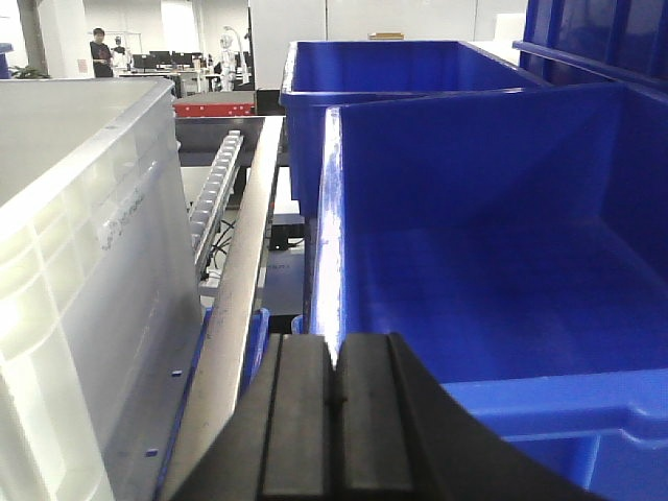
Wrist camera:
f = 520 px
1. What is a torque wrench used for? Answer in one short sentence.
It is used to tighten a bolt or nut to a set torque.
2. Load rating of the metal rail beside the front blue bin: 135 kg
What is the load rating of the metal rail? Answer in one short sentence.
The metal rail's load rating is 135 kg.
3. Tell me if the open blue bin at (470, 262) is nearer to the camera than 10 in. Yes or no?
no
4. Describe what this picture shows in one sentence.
Dark gripper fingers point toward a metal rail between open blue bins on the right and a pale container on the left, with a person and equipment in the room behind.
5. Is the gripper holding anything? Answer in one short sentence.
No, the gripper doesn't appear to be holding anything.
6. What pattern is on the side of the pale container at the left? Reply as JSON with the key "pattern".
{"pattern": "rows of small round dots"}
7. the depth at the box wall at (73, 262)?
about 9.5 in
